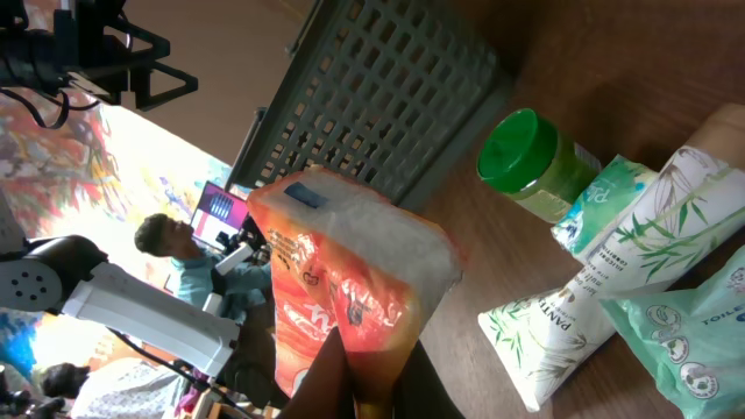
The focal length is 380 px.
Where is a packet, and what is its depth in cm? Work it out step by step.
Location: (601, 207)
Endpoints: (566, 249), (636, 163)
Size in the image = √((636 - 566)² + (249 - 163)²) = 111 px
True size ≈ 7.4 cm
Depth = focal length × true size / size in the image = 380 × 7.4 / 111 = 25.3 cm
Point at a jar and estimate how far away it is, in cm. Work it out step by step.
Location: (537, 167)
Endpoints: (511, 198), (559, 133)
Size in the image = √((559 - 511)² + (198 - 133)²) = 81 px
True size ≈ 6.0 cm
Depth = focal length × true size / size in the image = 380 × 6.0 / 81 = 28.1 cm
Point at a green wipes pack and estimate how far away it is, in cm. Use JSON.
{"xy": [681, 326], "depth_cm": 17.7}
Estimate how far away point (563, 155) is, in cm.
27.9
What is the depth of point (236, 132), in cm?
97.3
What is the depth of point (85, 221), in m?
2.690
